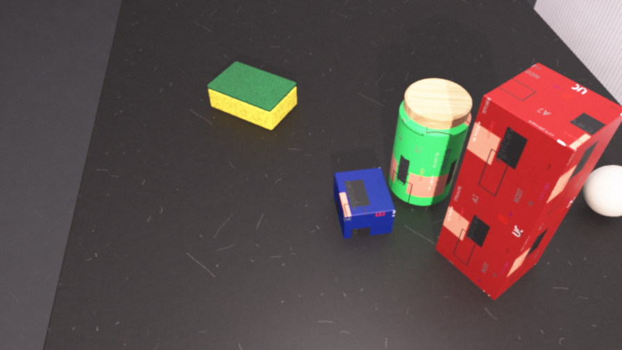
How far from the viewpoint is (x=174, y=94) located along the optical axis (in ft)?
2.359

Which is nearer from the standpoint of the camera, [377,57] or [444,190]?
[444,190]

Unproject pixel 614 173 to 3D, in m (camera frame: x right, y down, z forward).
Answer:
(0.326, -0.001, 0.530)

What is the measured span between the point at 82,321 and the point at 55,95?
6.696 ft

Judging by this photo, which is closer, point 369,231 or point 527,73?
point 527,73

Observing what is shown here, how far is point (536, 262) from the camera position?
51.6 cm

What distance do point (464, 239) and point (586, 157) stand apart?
14.6 cm

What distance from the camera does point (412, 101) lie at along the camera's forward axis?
1.620 feet

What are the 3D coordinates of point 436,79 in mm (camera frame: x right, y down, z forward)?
(131, -100, 518)

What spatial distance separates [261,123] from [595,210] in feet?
1.359

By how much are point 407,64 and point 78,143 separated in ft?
5.446

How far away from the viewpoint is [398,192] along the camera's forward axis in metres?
0.571

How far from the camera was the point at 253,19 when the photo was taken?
86.1 cm

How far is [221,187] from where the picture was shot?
59.5 cm

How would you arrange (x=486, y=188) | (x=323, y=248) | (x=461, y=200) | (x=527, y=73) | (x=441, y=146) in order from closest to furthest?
1. (x=527, y=73)
2. (x=486, y=188)
3. (x=461, y=200)
4. (x=441, y=146)
5. (x=323, y=248)

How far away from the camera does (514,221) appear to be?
1.365ft

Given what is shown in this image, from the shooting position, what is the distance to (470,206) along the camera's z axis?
45.3cm
